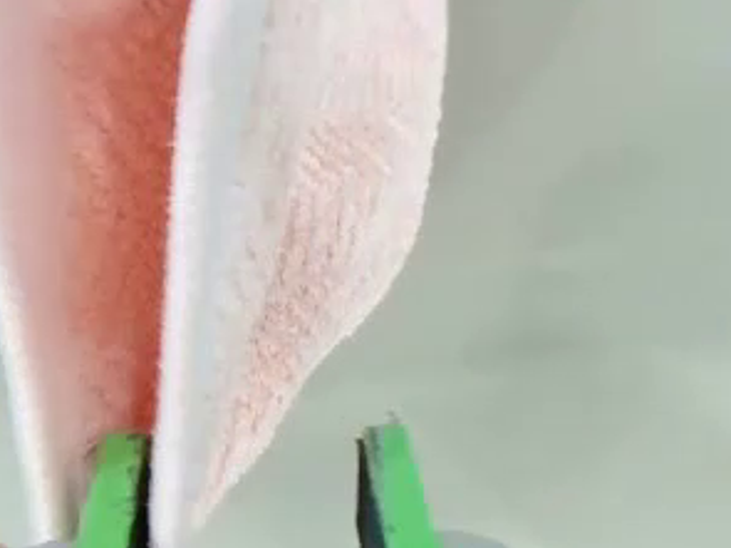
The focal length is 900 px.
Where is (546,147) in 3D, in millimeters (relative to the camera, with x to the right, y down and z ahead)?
(107, -73, 518)

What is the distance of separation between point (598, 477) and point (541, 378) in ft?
0.266

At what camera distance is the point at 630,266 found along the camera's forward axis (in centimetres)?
53.0

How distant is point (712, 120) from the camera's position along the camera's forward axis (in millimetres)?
502

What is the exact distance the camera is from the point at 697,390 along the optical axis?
0.544m

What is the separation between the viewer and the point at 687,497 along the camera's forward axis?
1.848ft

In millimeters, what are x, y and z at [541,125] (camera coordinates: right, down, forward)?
(104, -86, 515)

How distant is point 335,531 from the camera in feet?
1.966

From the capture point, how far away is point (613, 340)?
543mm

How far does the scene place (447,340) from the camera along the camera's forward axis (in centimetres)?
55.5

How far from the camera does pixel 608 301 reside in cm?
53.7

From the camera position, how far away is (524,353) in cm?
55.2

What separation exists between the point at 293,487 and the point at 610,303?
0.787 feet

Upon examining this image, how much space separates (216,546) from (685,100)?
429 millimetres

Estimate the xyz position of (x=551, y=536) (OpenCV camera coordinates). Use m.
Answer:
(0.127, 0.176, 0.582)
